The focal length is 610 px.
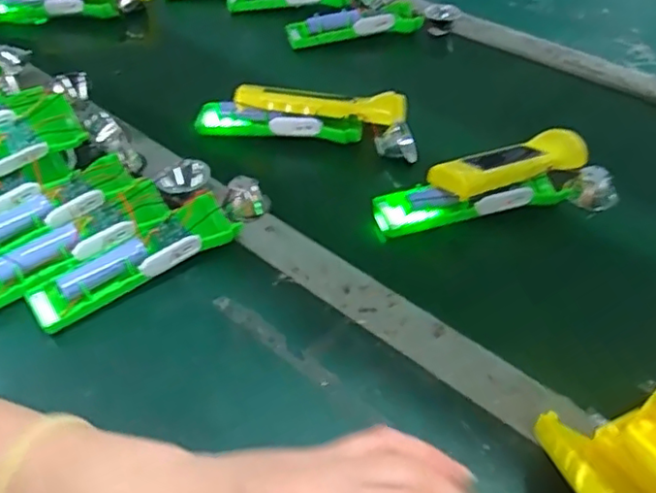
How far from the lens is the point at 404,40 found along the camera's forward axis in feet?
2.654

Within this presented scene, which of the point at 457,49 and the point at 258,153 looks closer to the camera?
the point at 258,153

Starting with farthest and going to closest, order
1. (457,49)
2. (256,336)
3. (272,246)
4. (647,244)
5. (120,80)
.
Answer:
1. (120,80)
2. (457,49)
3. (647,244)
4. (272,246)
5. (256,336)

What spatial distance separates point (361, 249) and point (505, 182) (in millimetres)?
177

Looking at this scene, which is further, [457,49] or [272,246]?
[457,49]

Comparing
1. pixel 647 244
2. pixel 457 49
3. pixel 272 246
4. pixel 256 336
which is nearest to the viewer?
pixel 256 336

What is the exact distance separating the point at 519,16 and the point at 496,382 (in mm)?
636

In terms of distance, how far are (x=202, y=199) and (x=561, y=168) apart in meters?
0.328

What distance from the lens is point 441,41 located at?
820 millimetres

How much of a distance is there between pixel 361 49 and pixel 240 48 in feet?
0.626

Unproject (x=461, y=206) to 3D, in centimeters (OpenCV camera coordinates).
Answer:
(11.4, -3.4, 52.7)

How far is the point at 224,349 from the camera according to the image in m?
0.440

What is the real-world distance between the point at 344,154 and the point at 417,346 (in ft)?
0.842

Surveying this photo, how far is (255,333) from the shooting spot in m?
0.449

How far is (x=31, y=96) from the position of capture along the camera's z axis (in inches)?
22.88

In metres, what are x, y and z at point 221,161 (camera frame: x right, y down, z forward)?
(-0.116, -0.092, 0.663)

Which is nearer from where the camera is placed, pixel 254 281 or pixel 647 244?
pixel 254 281

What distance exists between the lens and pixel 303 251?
0.510m

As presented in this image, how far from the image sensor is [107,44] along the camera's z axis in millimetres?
891

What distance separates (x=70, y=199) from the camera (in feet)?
1.685

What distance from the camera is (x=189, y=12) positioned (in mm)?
886

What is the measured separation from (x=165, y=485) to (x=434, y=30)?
0.716 m

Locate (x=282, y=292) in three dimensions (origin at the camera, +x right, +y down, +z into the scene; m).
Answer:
(-0.036, 0.036, 0.480)
